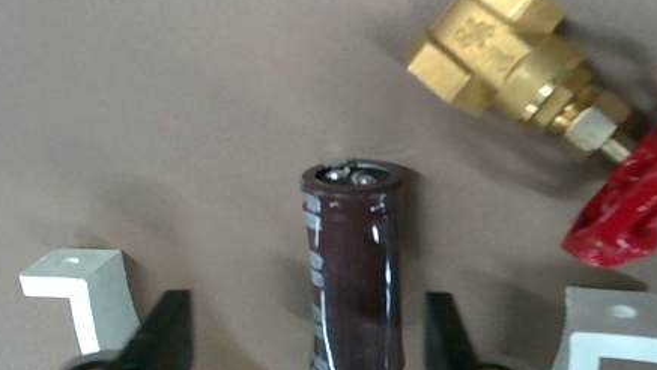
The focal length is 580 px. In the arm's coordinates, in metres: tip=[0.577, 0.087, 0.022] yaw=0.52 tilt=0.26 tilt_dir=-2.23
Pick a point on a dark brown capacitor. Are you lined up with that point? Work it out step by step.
Dark brown capacitor: at (355, 275)
Spot straight below the gripper: (307, 336)
Offset right in the image ~ 0.015 m
Offset up in the image ~ 0.020 m
Image right, in the arm's axes = (cos(yaw), sin(yaw)) = (cos(0.52), sin(0.52)) = (0.868, 0.497)
Image up, in the arm's axes = (-sin(yaw), cos(yaw)) = (-0.497, 0.868)
Move = offset right * image right + offset up * image up = 0.015 * (0.868, 0.497) + 0.020 * (-0.497, 0.868) = (0.003, 0.025) m
New position = tip + move = (0.577, 0.087) + (0.003, 0.025) = (0.580, 0.112) m
Length of the move = sqrt(0.003**2 + 0.025**2) = 0.025 m
Lined up (within 0.02 m)? 0.025 >= 0.02, so no
